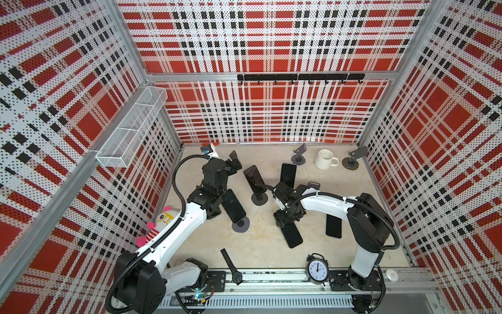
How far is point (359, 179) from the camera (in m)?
1.061
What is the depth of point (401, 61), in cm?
86.5
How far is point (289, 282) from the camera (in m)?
0.760
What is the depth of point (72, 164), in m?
0.572
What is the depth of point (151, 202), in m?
0.974
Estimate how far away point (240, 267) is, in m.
0.773
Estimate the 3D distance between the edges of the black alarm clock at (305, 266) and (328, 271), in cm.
9.2
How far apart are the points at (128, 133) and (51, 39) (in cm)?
32.3
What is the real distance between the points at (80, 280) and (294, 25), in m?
1.159
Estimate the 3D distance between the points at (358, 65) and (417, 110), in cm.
32.3
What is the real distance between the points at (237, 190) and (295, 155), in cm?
38.3
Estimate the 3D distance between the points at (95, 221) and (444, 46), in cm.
138.1
